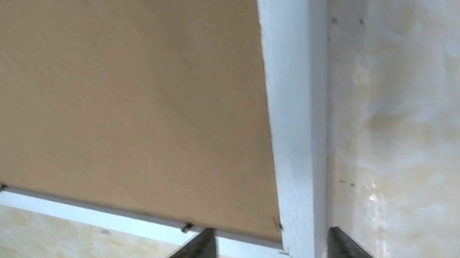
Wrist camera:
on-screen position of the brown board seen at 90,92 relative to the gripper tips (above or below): above
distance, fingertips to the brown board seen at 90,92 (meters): 0.121
